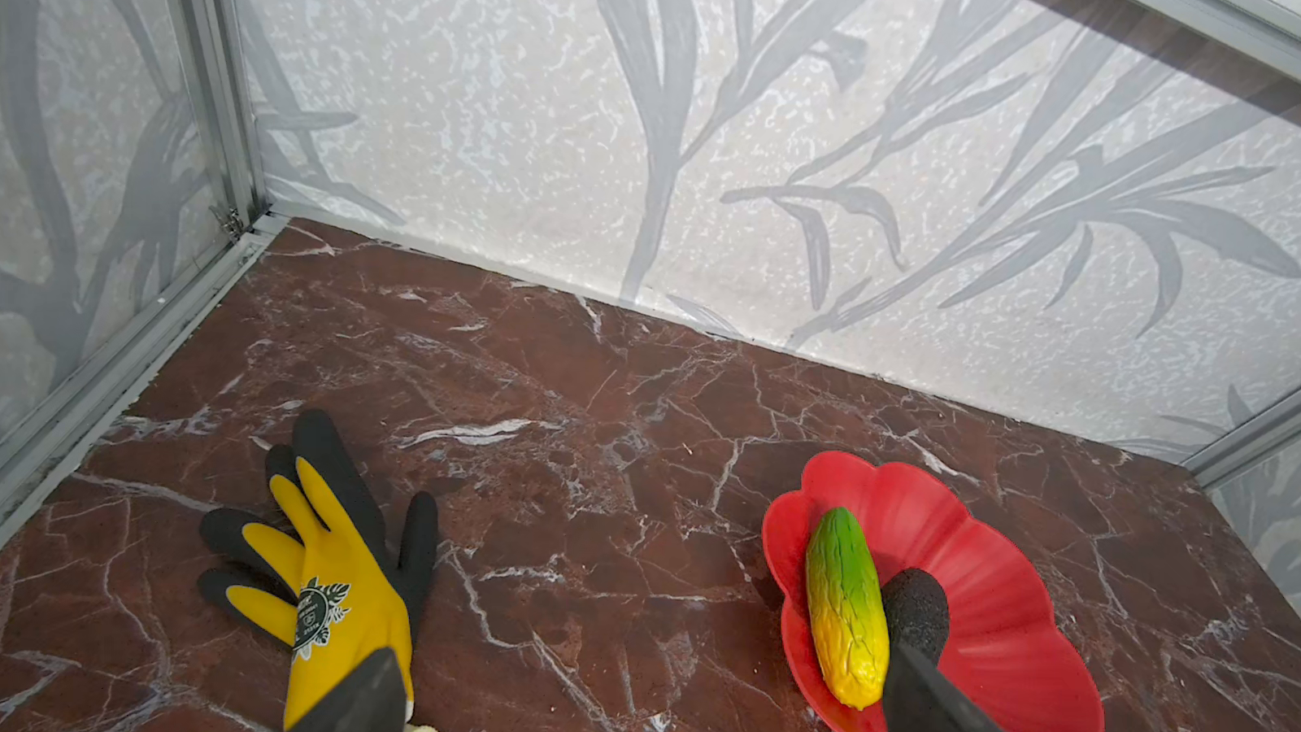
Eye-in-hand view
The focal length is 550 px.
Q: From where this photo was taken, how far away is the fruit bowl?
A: 417 mm
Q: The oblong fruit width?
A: 49 mm
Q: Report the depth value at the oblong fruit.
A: 364 mm
